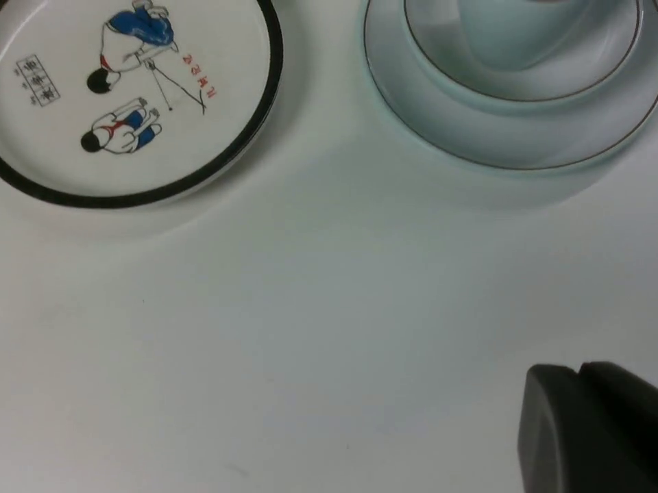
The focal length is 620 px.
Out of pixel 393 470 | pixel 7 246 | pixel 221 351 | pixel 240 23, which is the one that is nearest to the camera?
pixel 393 470

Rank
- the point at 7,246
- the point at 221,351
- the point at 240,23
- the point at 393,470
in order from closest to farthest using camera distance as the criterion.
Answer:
the point at 393,470
the point at 221,351
the point at 7,246
the point at 240,23

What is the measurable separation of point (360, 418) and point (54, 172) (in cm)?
21.9

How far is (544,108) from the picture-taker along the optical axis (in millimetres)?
341

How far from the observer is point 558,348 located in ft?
1.044

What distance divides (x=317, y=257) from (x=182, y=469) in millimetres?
128

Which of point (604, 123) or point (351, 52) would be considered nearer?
point (604, 123)

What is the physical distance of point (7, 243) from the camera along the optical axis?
350 mm

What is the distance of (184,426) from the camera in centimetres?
31.2

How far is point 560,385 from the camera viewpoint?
10.5 cm

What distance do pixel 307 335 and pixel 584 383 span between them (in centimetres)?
22.8

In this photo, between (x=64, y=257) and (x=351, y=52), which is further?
(x=351, y=52)

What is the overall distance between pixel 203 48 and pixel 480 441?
27.6 cm

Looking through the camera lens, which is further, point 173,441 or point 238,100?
point 238,100

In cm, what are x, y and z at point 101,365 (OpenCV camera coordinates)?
(-11.9, 6.3, 32.4)

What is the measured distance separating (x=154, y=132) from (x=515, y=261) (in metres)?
0.218

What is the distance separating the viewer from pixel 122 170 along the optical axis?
35.6 centimetres

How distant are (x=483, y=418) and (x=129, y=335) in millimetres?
188

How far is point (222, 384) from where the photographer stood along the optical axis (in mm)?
318

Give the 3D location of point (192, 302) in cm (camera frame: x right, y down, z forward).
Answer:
(-7.4, 3.0, 33.5)

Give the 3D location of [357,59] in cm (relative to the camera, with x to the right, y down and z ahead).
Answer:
(1.8, -11.6, 38.6)

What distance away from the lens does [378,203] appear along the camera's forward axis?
352 mm

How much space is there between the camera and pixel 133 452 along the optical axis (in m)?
0.308
